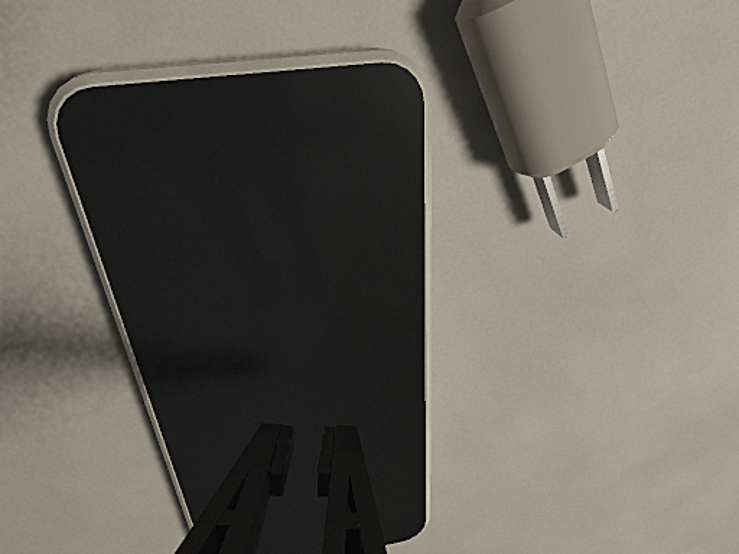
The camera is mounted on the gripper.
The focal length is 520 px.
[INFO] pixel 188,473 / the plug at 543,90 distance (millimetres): 126
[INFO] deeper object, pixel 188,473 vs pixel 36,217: pixel 188,473
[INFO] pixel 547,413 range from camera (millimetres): 166
